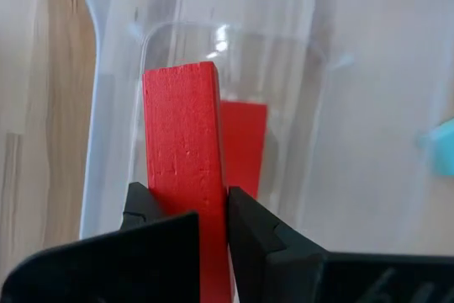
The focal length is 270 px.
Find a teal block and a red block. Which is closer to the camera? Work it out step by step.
Teal block: pixel (448, 137), depth ≈ 17.5 cm
Red block: pixel (181, 95), depth ≈ 9.5 cm
Depths: 9.5 < 17.5
Closer to the camera: red block
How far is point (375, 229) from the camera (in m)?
0.187
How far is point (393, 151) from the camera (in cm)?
18.2
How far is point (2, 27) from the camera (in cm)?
17.2
